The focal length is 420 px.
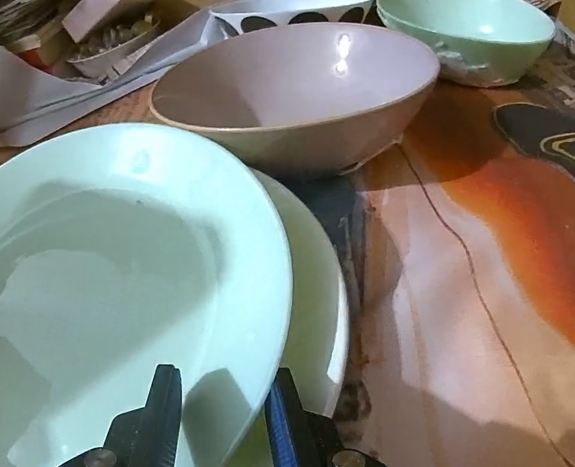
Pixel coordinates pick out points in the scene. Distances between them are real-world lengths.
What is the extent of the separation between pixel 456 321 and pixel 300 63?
19.5cm

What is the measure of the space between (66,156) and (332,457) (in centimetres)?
17.1

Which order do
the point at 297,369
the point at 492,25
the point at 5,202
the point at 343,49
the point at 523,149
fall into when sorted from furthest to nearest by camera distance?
the point at 492,25
the point at 343,49
the point at 523,149
the point at 5,202
the point at 297,369

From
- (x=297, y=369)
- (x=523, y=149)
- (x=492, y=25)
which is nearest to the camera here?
(x=297, y=369)

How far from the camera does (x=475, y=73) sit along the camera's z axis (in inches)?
10.20

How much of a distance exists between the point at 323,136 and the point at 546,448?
0.457ft

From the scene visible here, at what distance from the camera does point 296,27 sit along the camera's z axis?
0.264 meters

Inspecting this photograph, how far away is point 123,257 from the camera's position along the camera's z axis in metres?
0.156

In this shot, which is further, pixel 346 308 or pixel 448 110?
pixel 448 110

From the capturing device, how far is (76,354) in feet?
0.433

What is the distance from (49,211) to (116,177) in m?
0.037

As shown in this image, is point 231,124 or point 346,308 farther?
point 231,124

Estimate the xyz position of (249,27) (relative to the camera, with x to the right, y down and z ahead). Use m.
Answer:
(-0.024, -0.158, 0.298)

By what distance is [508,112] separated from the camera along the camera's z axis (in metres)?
0.247

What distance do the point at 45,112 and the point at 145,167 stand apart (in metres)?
0.260

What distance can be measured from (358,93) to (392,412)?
19.2cm

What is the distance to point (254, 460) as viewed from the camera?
0.100 metres

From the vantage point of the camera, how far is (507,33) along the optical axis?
29.3cm

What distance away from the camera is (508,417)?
0.115m

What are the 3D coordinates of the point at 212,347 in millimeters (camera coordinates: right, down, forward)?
(-22, 35, 124)

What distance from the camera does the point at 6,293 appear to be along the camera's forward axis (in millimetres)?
150

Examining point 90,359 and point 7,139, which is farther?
point 7,139

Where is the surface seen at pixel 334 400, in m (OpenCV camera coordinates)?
(0.014, 0.045, 0.110)
